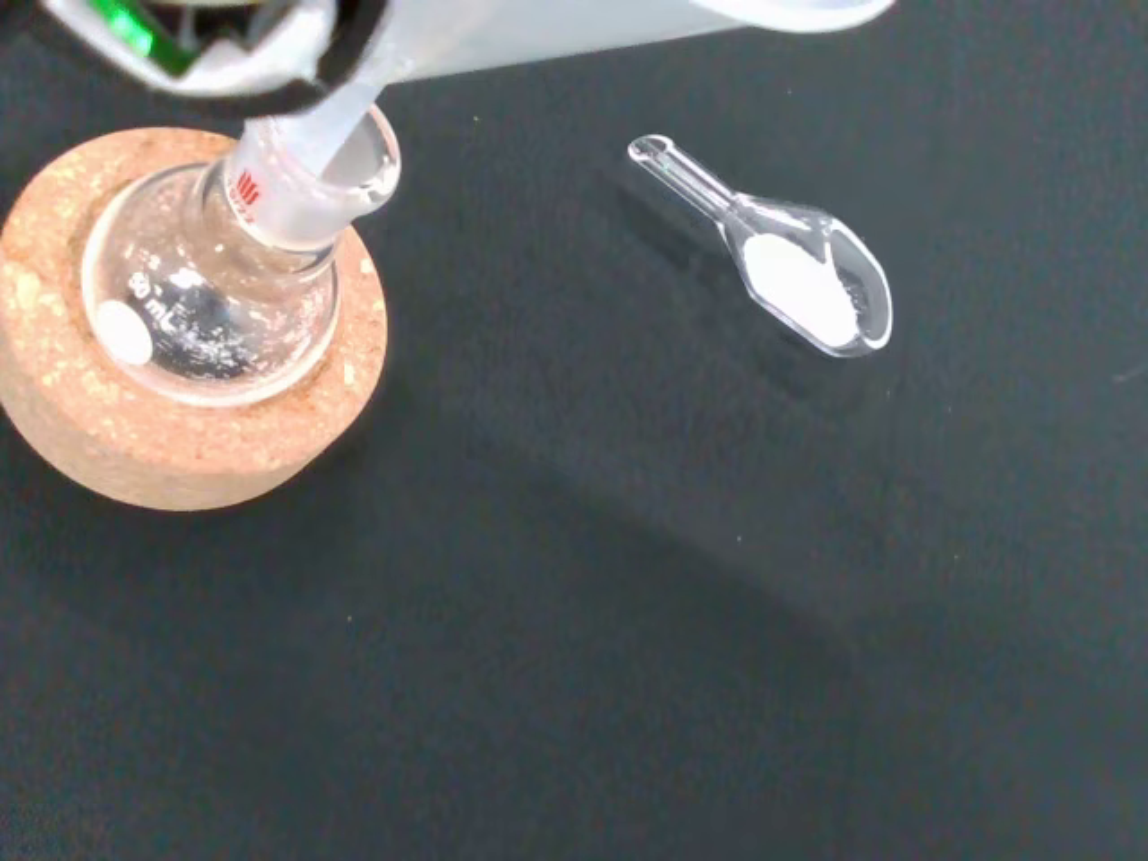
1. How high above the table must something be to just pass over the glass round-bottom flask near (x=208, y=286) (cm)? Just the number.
9.6
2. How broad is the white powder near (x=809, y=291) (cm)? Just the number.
2.1
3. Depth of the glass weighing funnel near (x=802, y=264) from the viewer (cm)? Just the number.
36.1
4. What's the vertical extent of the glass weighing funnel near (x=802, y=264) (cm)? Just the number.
2.0
